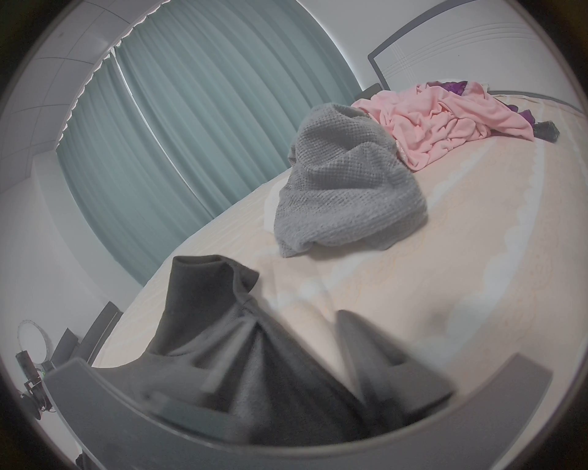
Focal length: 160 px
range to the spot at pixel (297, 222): 0.126 m
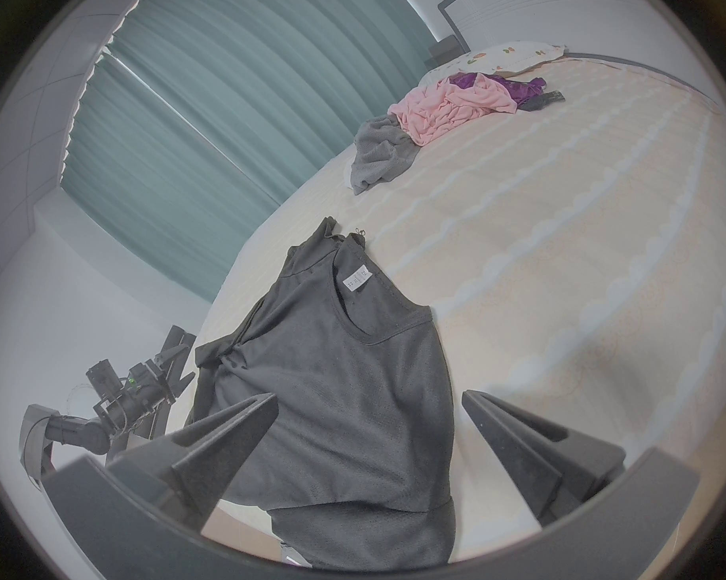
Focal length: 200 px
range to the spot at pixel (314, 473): 0.136 m
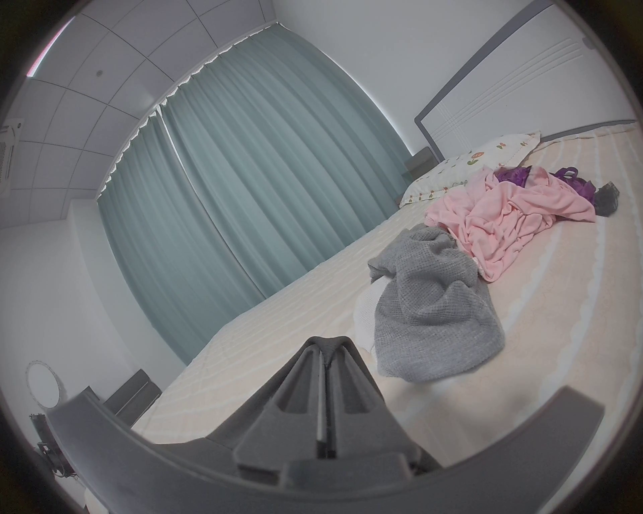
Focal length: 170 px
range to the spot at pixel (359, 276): 0.481 m
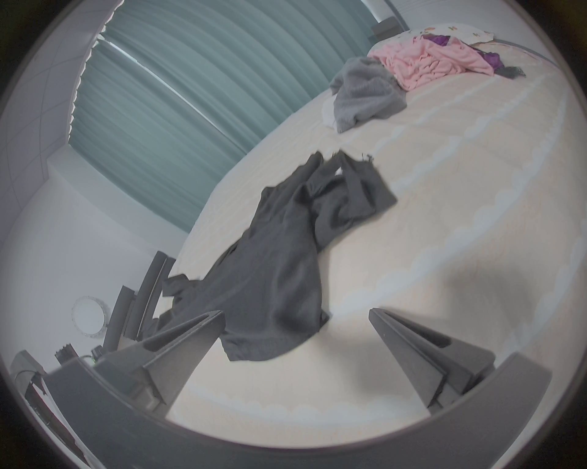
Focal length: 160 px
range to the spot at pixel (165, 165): 1.373 m
